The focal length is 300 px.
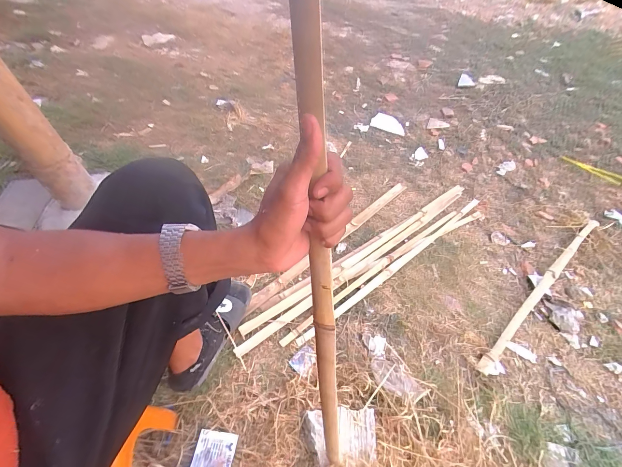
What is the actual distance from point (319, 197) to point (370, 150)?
1.137 m

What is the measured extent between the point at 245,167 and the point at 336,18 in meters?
1.973

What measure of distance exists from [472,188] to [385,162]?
1.148 feet

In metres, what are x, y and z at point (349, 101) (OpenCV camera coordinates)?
(0.209, -0.720, 1.611)

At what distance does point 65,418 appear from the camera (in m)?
0.287

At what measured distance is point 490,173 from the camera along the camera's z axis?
1.207 m

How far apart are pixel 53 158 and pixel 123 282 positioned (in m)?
0.801

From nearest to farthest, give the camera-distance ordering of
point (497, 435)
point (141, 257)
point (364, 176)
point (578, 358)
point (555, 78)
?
point (141, 257)
point (497, 435)
point (578, 358)
point (364, 176)
point (555, 78)

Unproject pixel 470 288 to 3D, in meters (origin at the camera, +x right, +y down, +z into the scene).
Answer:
(0.459, 0.159, 0.852)

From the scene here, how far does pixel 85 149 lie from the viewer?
1194mm

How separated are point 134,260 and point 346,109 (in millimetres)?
1515

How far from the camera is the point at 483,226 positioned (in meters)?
1.024

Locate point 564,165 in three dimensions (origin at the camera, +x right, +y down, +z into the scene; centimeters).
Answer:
(107.3, -28.9, 125.2)

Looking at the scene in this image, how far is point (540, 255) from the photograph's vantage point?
95.6 cm

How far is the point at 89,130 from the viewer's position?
129.7 cm

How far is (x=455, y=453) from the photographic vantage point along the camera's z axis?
56.2cm

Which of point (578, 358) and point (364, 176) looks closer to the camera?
point (578, 358)

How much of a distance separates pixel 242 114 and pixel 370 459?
1429 mm

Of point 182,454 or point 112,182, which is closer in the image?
point 112,182

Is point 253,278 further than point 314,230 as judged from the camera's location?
Yes

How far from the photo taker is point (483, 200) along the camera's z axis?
1.102 meters

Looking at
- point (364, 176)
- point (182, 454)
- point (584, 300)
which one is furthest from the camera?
point (364, 176)

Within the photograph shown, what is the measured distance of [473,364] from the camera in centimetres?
71.0
